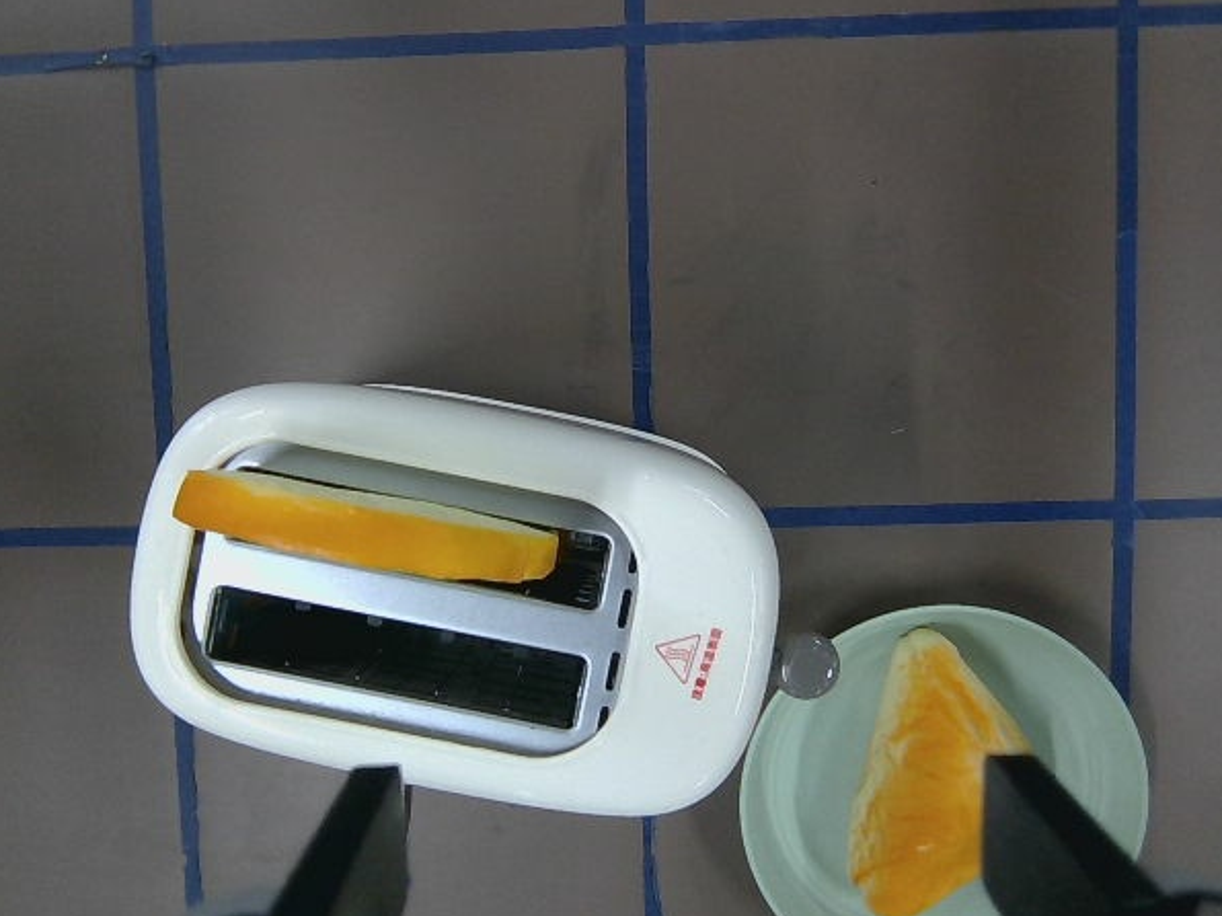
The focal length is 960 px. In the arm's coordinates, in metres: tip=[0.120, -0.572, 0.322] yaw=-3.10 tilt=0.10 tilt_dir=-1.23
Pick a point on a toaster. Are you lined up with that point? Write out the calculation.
Toaster: at (674, 539)
Spot straight below the gripper: (667, 598)
Offset right in the picture ≈ 0.003 m
Offset up in the picture ≈ 0.020 m
Picture right, in the arm's axes = (cos(yaw), sin(yaw)) = (cos(-3.10), sin(-3.10)) = (-0.999, -0.042)
Picture up, in the arm's axes = (-sin(yaw), cos(yaw)) = (0.042, -0.999)
Move = offset right * picture right + offset up * picture up = 0.003 * (-0.999, -0.042) + 0.020 * (0.042, -0.999) = (-0.002, -0.020) m
New position = tip + move = (0.120, -0.572) + (-0.002, -0.020) = (0.118, -0.592) m
Distance to move = sqrt((-0.002)^2 + (-0.020)^2) = 0.02010 m
Lined up (within 0.02 m)? 0.02010 >= 0.02, so no
